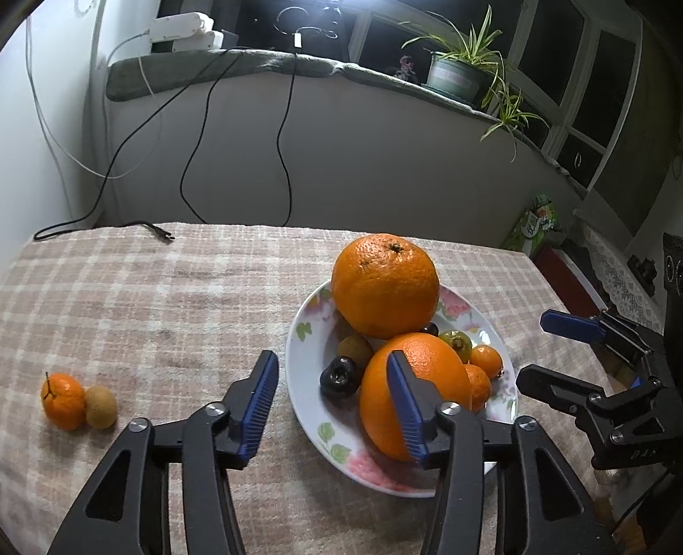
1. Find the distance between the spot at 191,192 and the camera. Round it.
That's 47 cm.
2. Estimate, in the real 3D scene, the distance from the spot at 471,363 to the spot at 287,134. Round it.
About 47 cm, straight-line.
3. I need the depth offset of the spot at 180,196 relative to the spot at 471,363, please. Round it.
Roughly 28 cm farther from the camera.
